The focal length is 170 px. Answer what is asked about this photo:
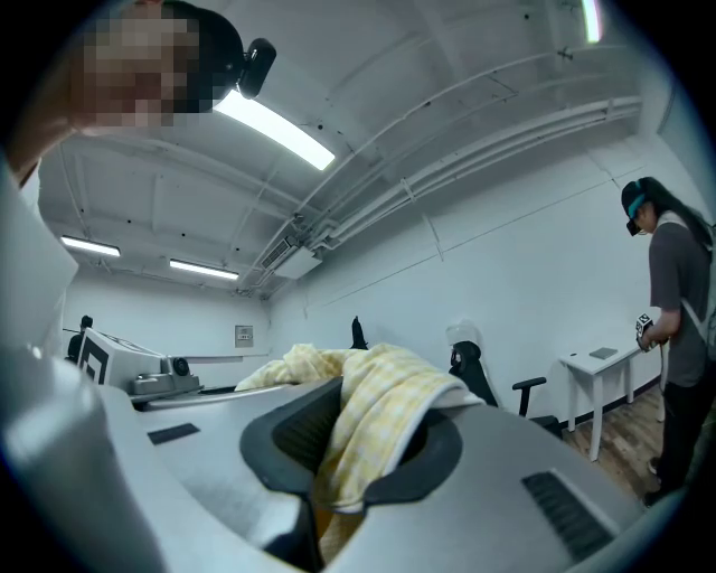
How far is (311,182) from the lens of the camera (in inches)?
79.99

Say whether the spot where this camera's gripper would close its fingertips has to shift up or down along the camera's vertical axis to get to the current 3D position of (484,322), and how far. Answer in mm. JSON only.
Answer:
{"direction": "down", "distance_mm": 233}

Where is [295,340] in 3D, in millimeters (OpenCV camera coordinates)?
(-1249, 971, 3184)

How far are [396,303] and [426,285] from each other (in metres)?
0.415

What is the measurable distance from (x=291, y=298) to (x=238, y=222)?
6.084ft

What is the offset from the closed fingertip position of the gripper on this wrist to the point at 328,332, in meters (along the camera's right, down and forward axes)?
(-0.474, 0.599, 2.521)

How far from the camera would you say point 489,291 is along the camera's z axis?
1.361 metres

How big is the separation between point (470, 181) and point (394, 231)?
3.746 feet

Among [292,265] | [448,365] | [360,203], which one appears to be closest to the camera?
[448,365]

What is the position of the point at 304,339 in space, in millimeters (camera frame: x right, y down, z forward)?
(-999, 885, 3002)

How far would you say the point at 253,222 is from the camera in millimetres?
2330

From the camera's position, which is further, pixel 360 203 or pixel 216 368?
pixel 216 368

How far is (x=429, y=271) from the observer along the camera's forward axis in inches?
70.30

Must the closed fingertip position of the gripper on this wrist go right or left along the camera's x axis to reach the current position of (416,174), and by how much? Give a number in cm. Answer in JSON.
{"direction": "right", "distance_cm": 56.6}

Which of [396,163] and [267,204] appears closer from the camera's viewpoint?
[396,163]

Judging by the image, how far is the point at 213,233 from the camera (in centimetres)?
223.9

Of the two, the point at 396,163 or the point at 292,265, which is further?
the point at 292,265

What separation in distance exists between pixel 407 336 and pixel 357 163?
7.421 ft

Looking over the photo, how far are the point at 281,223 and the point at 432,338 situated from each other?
2.752 meters

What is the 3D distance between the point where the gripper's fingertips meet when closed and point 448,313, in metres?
1.749

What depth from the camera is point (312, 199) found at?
7.532 ft

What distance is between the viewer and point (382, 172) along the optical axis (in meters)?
1.718

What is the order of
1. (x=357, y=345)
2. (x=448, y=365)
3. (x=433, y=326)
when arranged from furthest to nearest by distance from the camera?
(x=357, y=345)
(x=433, y=326)
(x=448, y=365)

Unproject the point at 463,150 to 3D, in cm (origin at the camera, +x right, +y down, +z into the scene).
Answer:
(95.1, -128.2, 110.3)

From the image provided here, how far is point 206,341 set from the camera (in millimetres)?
2721

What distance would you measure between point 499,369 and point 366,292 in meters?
1.758

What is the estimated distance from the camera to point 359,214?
1.803m
